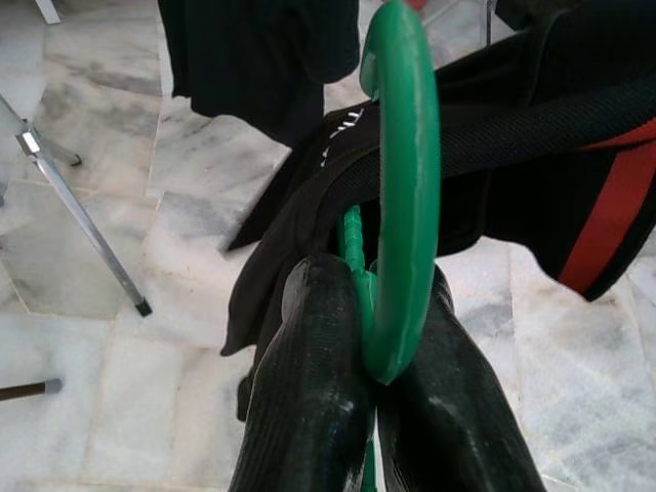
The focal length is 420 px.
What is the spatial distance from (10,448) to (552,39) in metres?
0.958

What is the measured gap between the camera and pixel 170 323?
33.25 inches

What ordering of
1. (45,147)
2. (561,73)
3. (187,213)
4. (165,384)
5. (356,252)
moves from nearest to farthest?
(356,252) → (561,73) → (45,147) → (165,384) → (187,213)

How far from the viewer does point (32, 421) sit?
737mm

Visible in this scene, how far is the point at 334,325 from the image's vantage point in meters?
0.064

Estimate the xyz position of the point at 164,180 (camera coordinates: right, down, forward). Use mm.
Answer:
(-407, -154, 997)

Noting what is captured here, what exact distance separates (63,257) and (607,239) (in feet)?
3.248

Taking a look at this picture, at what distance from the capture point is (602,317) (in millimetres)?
1021

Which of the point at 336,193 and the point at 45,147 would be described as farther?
the point at 45,147

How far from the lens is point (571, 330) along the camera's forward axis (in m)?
0.993

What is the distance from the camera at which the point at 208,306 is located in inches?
34.29

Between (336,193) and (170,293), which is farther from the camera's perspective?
(170,293)

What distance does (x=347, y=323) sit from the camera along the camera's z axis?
0.065 metres

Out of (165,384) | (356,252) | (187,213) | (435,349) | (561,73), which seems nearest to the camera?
(435,349)

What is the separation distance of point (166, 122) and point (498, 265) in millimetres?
930

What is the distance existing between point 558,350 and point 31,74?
4.931ft

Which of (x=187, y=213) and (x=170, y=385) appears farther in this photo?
(x=187, y=213)

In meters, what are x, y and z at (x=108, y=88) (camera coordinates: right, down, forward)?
(-0.603, -0.418, 1.101)

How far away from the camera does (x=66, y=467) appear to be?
2.349ft

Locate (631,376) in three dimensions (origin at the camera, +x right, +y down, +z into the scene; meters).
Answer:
(0.698, 0.309, 0.962)

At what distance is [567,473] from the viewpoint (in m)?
0.844

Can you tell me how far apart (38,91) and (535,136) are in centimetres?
130.9

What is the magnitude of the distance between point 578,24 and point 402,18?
11.6 centimetres
